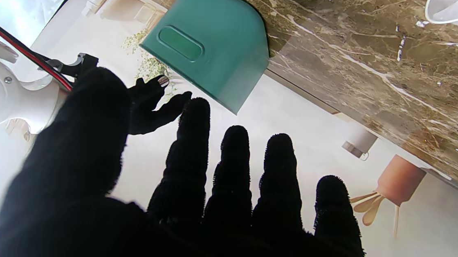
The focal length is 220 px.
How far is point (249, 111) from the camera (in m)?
0.66
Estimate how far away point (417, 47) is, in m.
0.20
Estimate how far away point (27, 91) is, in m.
0.26
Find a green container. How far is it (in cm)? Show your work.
Location: (206, 39)
Edge pixels: (187, 79), (243, 1)
Apparent span = √((243 − 187)² + (79 − 1)²) = 96 px
Physical span ≈ 14.1 cm
Depth = focal length × physical span / apparent span = 220 × 14.1 / 96 = 32.3 cm
